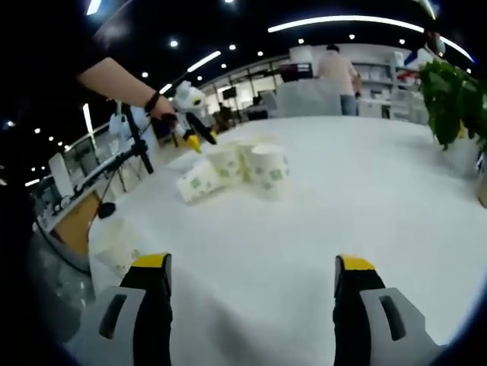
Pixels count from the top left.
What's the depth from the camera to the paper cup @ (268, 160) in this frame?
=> roughly 23.4 cm
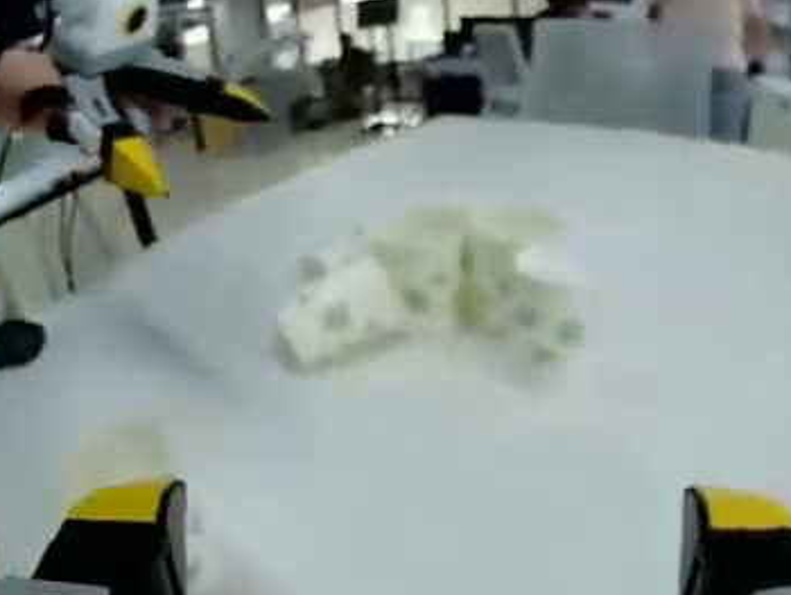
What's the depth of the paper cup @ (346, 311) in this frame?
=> roughly 32.5 cm
